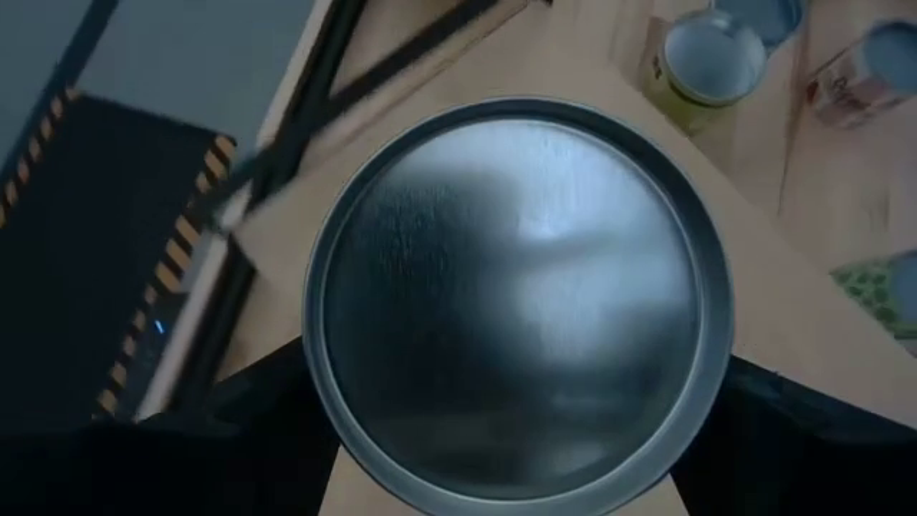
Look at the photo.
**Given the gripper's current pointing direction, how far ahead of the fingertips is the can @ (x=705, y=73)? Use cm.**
about 22.1 cm

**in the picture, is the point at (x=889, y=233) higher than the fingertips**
yes

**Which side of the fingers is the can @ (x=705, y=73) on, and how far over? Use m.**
right 0.145 m

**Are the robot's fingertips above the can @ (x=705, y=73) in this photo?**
no

